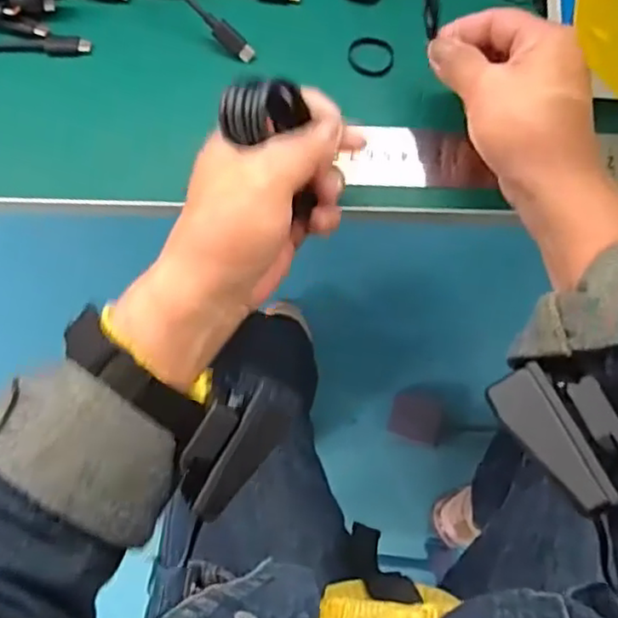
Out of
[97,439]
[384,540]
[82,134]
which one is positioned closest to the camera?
[97,439]

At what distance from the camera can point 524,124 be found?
0.992 feet

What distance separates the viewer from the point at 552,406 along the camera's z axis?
0.957ft

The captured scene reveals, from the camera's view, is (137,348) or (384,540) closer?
(137,348)

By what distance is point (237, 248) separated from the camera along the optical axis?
0.29 m

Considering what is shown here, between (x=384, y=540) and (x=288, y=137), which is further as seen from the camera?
(x=384, y=540)

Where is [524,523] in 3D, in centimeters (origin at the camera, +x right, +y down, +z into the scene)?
(17.9, 17.9, 54.4)

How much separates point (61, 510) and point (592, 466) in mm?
223

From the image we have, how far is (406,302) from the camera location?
1.09 metres

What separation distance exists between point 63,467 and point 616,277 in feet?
0.80

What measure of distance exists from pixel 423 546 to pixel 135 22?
832 millimetres

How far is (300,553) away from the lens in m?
0.51

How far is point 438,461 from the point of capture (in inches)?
41.67

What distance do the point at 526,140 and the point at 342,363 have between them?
2.741 feet

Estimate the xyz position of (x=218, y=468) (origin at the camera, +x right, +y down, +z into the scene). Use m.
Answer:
(-0.041, 0.073, 0.300)

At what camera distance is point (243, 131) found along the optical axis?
0.946ft

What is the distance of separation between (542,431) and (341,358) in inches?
32.57

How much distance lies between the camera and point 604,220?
292mm

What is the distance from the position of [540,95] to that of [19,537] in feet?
0.98

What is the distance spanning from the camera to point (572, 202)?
0.30 m

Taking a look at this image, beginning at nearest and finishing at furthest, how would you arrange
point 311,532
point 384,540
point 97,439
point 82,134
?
point 97,439 → point 311,532 → point 82,134 → point 384,540

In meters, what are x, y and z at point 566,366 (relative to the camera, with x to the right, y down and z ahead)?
(0.117, 0.026, 0.298)
